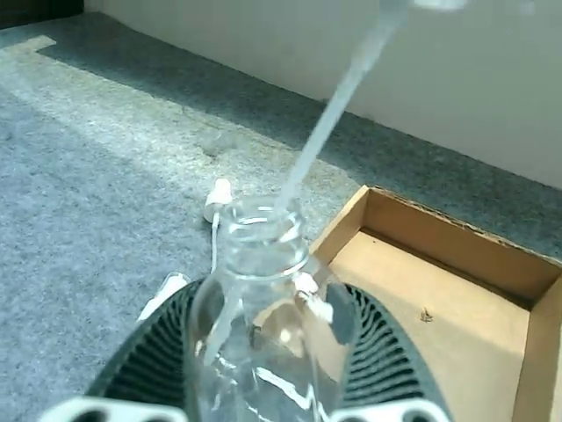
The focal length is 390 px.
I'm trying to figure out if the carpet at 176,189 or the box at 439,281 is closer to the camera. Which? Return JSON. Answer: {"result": "box"}
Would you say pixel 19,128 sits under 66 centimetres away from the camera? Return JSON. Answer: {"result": true}
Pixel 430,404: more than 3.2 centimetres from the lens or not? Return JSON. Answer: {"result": true}
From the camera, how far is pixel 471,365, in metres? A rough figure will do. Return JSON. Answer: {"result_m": 0.25}
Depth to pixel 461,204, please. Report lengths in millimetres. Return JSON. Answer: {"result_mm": 372}
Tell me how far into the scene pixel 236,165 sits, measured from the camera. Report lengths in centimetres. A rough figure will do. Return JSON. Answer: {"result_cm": 39}
